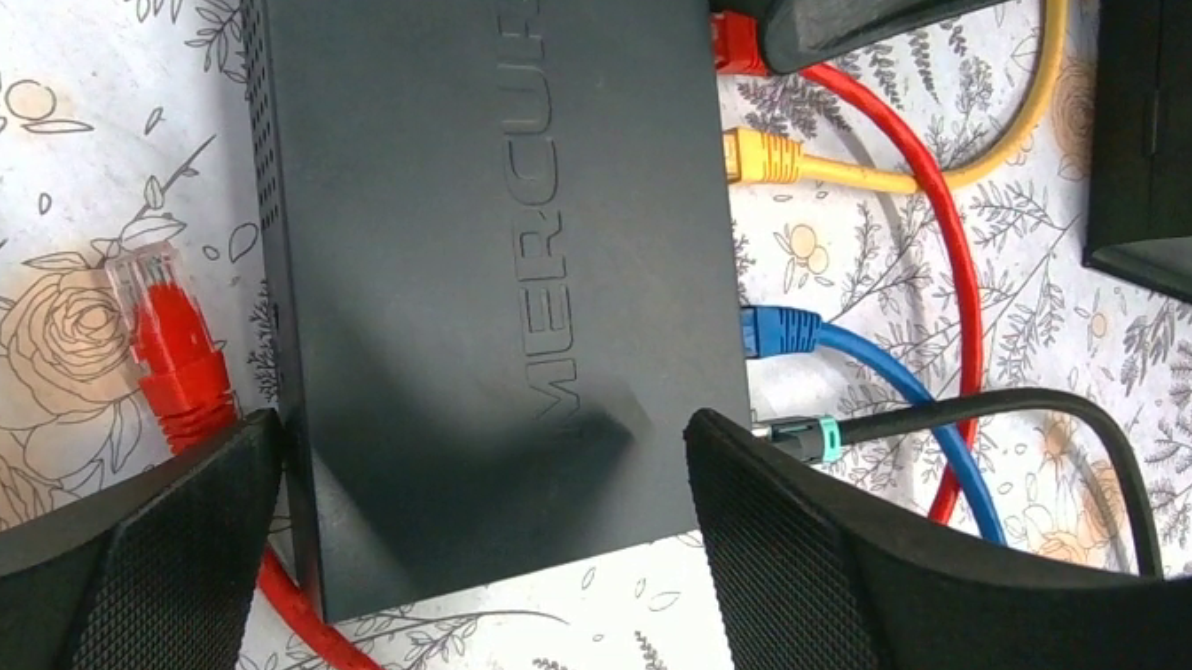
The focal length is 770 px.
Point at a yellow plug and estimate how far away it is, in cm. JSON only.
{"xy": [763, 155], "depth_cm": 19.0}
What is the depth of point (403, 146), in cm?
14.0
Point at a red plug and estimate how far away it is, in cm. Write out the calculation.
Pixel: (183, 383)
Edge pixels: (136, 361), (207, 329)
Apparent span = √((207 - 136)² + (361 - 329)²) = 78 px
True span ≈ 1.4 cm
Distance = focal length · true span / apparent span = 770 · 1.4 / 78 = 13.8 cm
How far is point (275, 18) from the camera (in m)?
0.132
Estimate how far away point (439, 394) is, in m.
0.141
